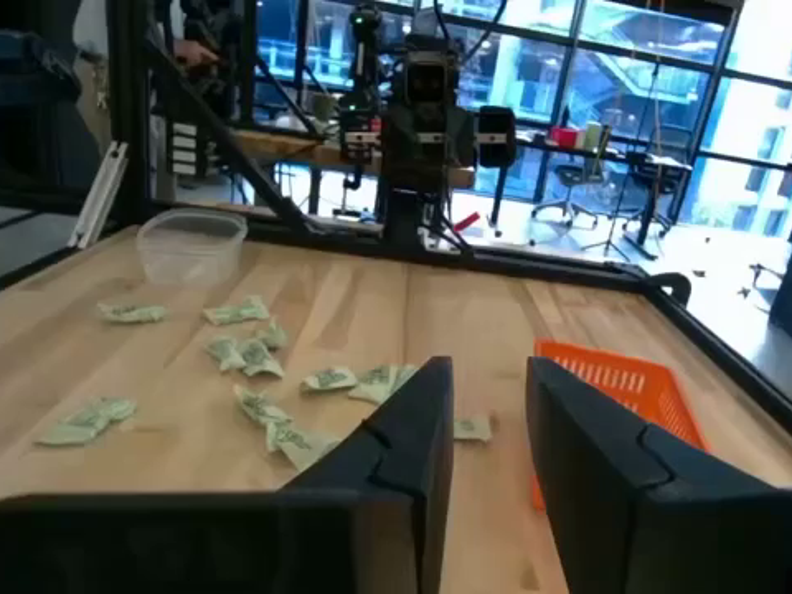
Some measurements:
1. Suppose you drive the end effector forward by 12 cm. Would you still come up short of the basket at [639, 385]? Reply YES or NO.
YES
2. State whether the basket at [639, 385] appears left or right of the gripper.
right
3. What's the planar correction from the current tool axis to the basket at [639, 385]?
right by 14.2 cm / down by 16.7 cm
